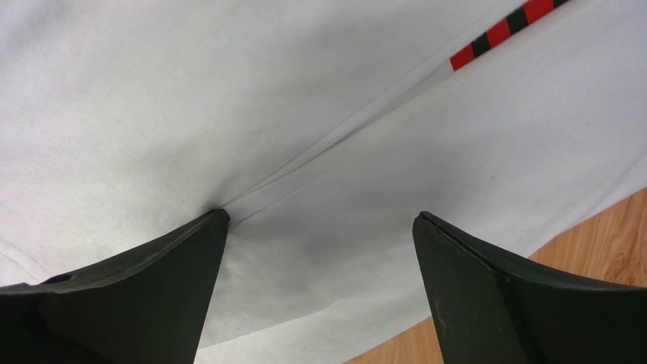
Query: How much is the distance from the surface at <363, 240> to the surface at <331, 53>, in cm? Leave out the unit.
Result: 9.4
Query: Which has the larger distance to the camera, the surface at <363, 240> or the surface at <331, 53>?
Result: surface at <363, 240>
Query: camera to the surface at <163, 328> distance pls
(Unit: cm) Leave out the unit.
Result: 9.3
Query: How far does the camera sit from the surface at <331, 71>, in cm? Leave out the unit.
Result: 13.2
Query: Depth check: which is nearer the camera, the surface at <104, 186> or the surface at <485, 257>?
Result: surface at <485, 257>
